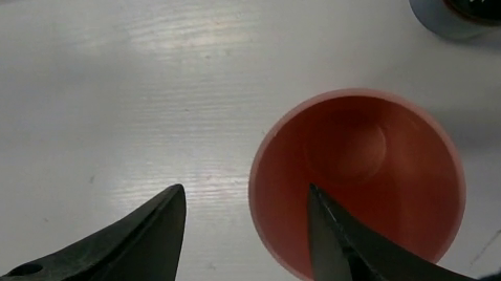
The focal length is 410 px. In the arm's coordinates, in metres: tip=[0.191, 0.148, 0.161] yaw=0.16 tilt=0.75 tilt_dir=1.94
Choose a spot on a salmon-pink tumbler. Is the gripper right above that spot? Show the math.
Salmon-pink tumbler: at (368, 146)
Going straight down, the gripper lands at: (264, 175)
Gap right in the image ~ 0.051 m
Gap up in the image ~ 0.000 m
Image right, in the arm's axes = (cos(yaw), sin(yaw)) = (cos(0.16), sin(0.16)) = (0.987, 0.159)
Image up, in the arm's axes = (-sin(yaw), cos(yaw)) = (-0.159, 0.987)
Move = gap right * image right + gap up * image up = 0.051 * (0.987, 0.159) + 0.000 * (-0.159, 0.987) = (0.050, 0.008) m
Goal = tip + move = (0.191, 0.148) + (0.050, 0.008) = (0.241, 0.156) m
Distance to move = sqrt(0.050**2 + 0.008**2) = 0.051 m
Lined up (within 0.02 m)? 0.051 >= 0.02, so no
